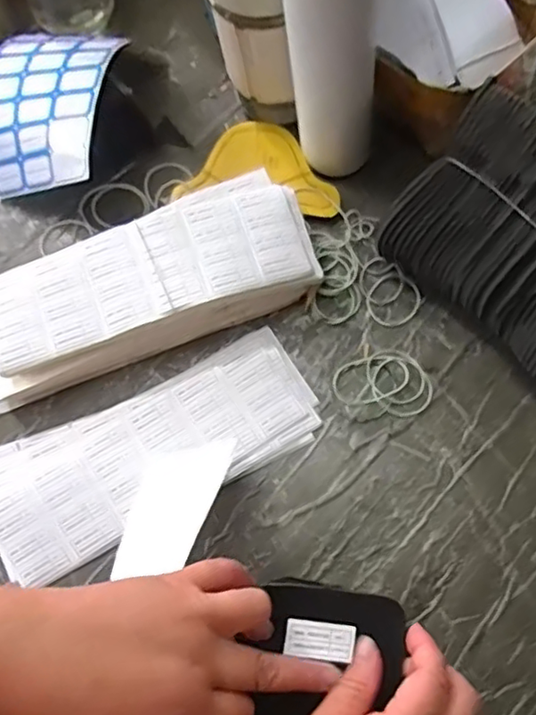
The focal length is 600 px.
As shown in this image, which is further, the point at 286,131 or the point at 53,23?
the point at 53,23

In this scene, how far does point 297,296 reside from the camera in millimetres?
533

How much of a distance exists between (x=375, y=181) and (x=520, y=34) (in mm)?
169

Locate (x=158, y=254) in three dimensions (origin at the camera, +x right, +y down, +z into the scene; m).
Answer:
(-0.082, -0.078, 0.515)

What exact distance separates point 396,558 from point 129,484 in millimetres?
220

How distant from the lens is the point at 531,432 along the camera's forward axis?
0.465 m

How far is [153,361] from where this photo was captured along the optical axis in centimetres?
53.6

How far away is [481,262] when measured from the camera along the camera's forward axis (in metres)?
0.445

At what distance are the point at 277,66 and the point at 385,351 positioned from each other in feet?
0.808

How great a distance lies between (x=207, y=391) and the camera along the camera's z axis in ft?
1.675

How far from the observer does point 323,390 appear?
1.659ft

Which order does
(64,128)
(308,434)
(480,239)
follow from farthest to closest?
(64,128) → (308,434) → (480,239)

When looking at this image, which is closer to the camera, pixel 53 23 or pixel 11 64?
pixel 11 64

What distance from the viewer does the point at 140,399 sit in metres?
0.521

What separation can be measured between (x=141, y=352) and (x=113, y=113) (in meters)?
0.200

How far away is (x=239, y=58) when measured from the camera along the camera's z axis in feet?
1.752

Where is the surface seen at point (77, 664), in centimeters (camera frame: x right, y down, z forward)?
(-8.4, 14.0, 27.3)

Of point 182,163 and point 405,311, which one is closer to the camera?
point 405,311

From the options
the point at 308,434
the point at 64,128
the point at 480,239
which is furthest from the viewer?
the point at 64,128

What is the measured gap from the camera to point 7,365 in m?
0.508

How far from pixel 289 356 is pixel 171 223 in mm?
141

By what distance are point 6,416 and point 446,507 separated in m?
0.368

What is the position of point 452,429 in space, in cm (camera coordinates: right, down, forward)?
(15.5, 6.1, 47.6)
